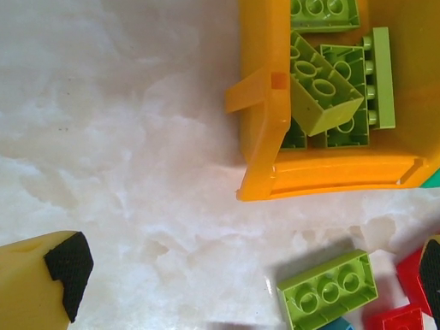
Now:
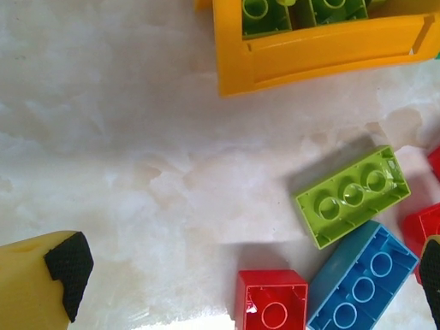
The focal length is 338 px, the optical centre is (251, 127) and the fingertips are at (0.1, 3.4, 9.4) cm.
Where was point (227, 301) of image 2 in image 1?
out of view
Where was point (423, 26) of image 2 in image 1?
[412, 165]
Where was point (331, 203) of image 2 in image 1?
[310, 296]
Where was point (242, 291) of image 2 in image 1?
out of view
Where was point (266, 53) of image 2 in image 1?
[286, 174]
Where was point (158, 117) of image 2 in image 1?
[175, 199]
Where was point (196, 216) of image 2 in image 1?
[191, 294]
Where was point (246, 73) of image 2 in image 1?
[266, 187]
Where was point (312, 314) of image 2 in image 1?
out of view
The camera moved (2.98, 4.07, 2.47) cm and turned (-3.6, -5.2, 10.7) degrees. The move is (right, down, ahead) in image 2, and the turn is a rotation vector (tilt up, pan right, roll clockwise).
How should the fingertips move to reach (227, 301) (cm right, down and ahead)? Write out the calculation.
In image 1: out of view, so can't triangulate
Depth by eye ≈ 17.9 cm
Right of the camera = (x - centre x) × depth / focal length = (227 - 251) × 17.9 / 338 = -1.3 cm
Down from the camera = (y - centre y) × depth / focal length = (301 - 127) × 17.9 / 338 = 9.2 cm
From the fingertips = (right, down, depth) - fingertips = (-1.3, 9.2, 17.9) - (0.1, 3.4, 9.4) = (-1.4, 5.8, 8.5) cm
Is that point where the fingertips would close? no
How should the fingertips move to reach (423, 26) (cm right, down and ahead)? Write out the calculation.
In image 1: (412, 165)
Lens distortion: small
Corrected for the turn = (412, 165) rotated by (3.6, 5.2, -10.7) degrees = (453, 110)
Shift in y = 110 - 26 = 84 px
Pixels from centre = 110 - 127 = -17 px
Depth = (focal length × move down - pixels from centre × move ahead) / shift = (338 × 4.07 - (-17) × 2.47) / 84 = (1375.66 - (-41.99)) / 84 = 1417.65 / 84 = 16.9 cm
Right of the camera = (x - centre x) × depth / focal length = (423 - 251) × 16.9 / 338 = 8.6 cm
Down from the camera = (y - centre y) × depth / focal length = (26 - 127) × 16.9 / 338 = -5.0 cm
From the fingertips = (right, down, depth) - fingertips = (8.6, -5.0, 16.9) - (0.1, 3.4, 9.4) = (8.5, -8.4, 7.5) cm
Is that point where the fingertips would close? no
